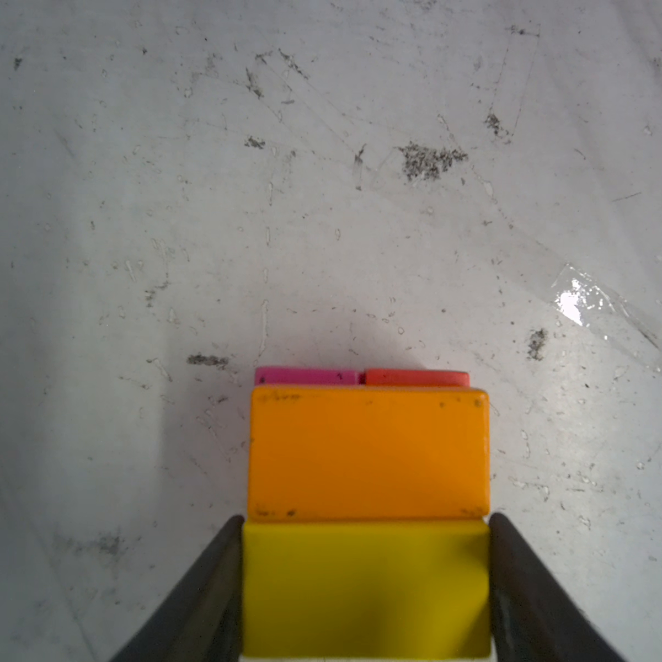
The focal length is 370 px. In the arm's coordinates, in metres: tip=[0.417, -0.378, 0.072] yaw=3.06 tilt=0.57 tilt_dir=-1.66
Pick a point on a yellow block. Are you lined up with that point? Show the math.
Yellow block: at (364, 590)
Going straight down, the gripper lands at: (365, 542)
Error right in the picture ≈ -0.001 m
Error up in the picture ≈ -0.006 m
Picture right, in the arm's axes = (cos(yaw), sin(yaw)) = (cos(3.06), sin(3.06)) = (-0.997, 0.082)
Picture up, in the arm's axes = (-sin(yaw), cos(yaw)) = (-0.082, -0.997)
Move = error right × picture right + error up × picture up = -0.001 × (-0.997, 0.082) + (-0.006) × (-0.082, -0.997) = (0.001, 0.006) m
Target = tip + move = (0.417, -0.378) + (0.001, 0.006) = (0.418, -0.372) m
Length of the move = √(0.001² + 0.006²) = 0.006 m
Lined up (within 0.02 m)? 0.006 < 0.02, so yes
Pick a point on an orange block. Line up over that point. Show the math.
Orange block: at (368, 452)
Going straight down, the gripper lands at: (365, 542)
Error right in the picture ≈ 0.001 m
Error up in the picture ≈ 0.022 m
Picture right, in the arm's axes = (cos(yaw), sin(yaw)) = (cos(3.06), sin(3.06)) = (-0.997, 0.082)
Picture up, in the arm's axes = (-sin(yaw), cos(yaw)) = (-0.082, -0.997)
Move = error right × picture right + error up × picture up = 0.001 × (-0.997, 0.082) + 0.022 × (-0.082, -0.997) = (-0.003, -0.022) m
Target = tip + move = (0.417, -0.378) + (-0.003, -0.022) = (0.414, -0.400) m
Length of the move = √((-0.003)² + (-0.022)²) = 0.022 m
Lined up before moving (within 0.02 m)? 0.022 ≥ 0.02, so no
